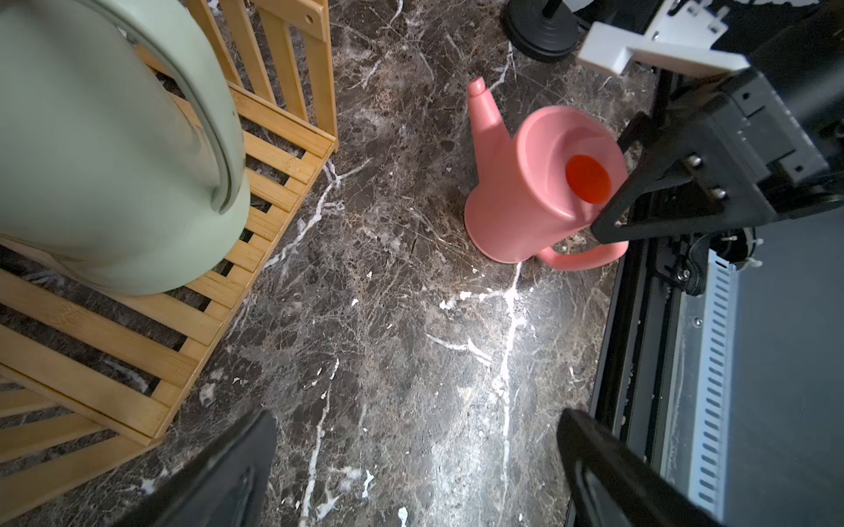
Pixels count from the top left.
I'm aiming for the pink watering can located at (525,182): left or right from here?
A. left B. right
B. right
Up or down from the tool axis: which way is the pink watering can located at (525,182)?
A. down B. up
B. up
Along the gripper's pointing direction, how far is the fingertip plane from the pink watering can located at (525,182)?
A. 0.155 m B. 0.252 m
A. 0.155 m
